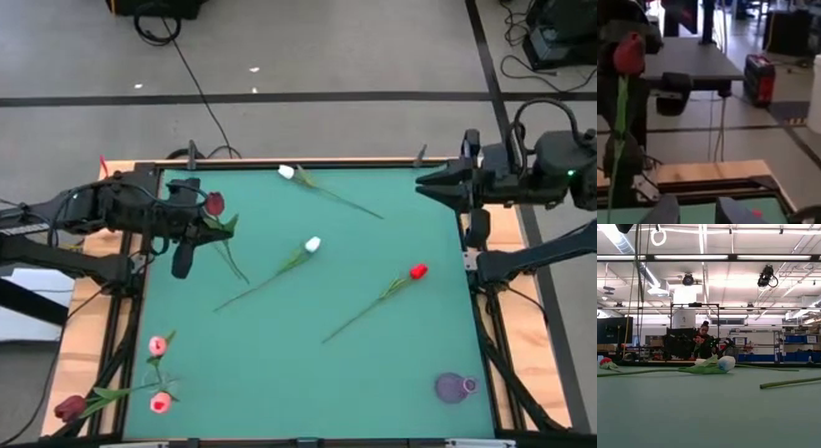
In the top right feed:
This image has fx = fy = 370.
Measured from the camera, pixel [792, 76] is 14 feet away.
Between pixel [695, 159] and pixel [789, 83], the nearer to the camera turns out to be pixel [695, 159].
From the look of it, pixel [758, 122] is 11 feet from the camera.
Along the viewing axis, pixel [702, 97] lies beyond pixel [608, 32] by 10 feet.
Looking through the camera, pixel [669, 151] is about 9 feet away.
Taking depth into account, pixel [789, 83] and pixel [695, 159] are 6 feet apart.
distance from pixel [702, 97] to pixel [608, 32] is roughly 10 feet
